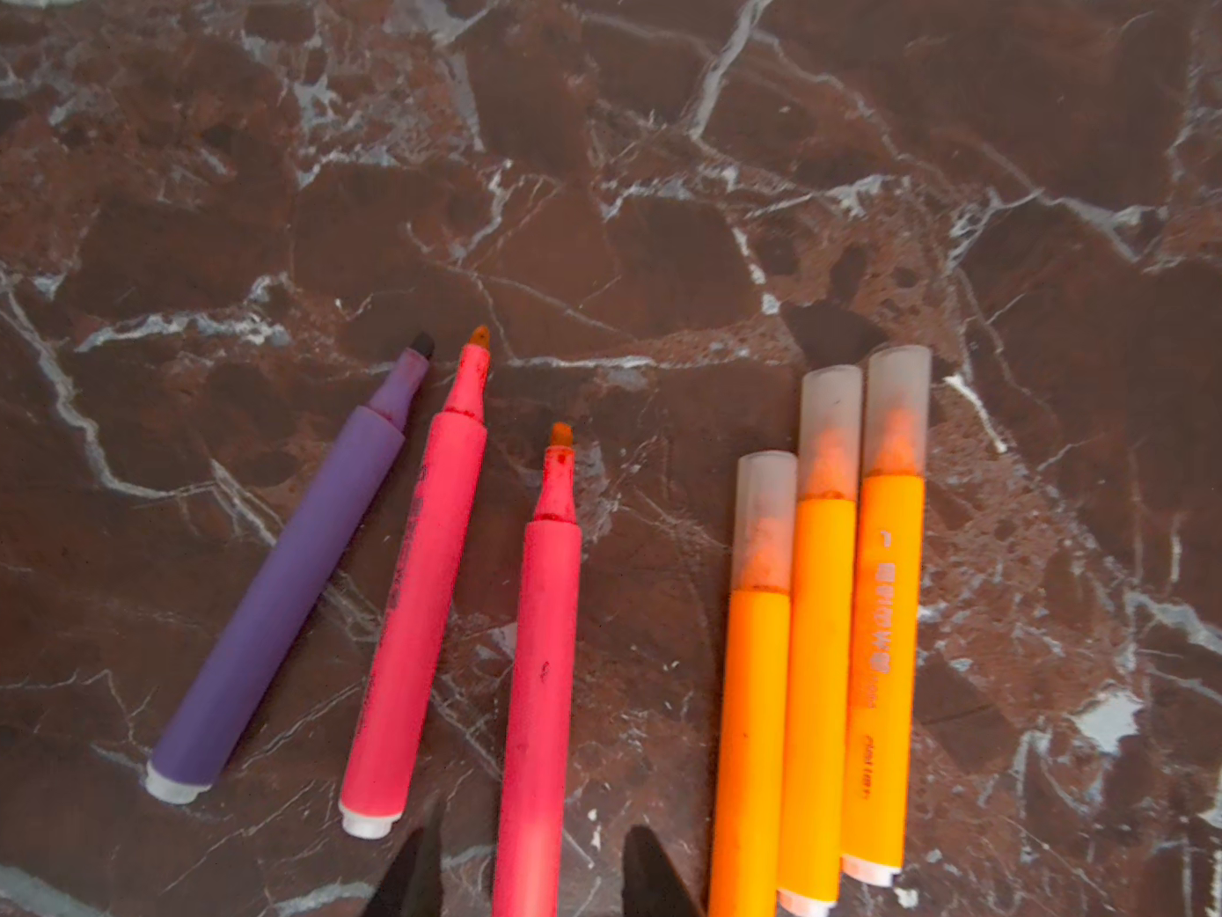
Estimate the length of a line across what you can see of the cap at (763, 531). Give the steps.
True span ≈ 3.5 cm
Opposite edges: (761, 588), (768, 451)
Span in pixels = √((768 − 761)² + (588 − 451)²) = 137 px
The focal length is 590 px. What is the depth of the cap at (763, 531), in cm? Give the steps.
Distance from the camera = focal length × true span / span in pixels = 590 × 3.5 / 137 = 15.1 cm
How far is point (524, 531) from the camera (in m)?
0.163
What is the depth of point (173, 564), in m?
0.154
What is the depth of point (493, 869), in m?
0.151
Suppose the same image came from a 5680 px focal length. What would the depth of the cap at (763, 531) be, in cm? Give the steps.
Distance from the camera = focal length × true span / span in pixels = 5680 × 3.5 / 137 = 145.1 cm
